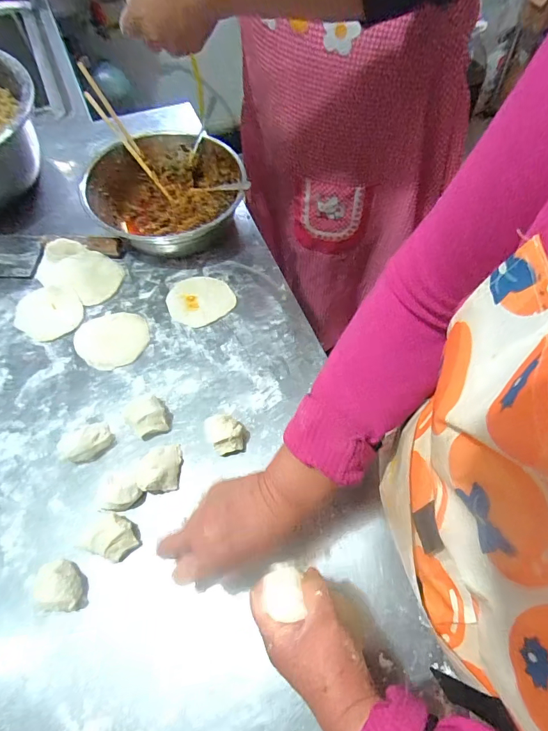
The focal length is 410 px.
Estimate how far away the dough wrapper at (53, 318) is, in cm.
61.4
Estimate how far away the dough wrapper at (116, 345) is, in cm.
59.6
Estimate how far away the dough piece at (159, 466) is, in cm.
51.4
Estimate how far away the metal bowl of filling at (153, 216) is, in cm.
67.0
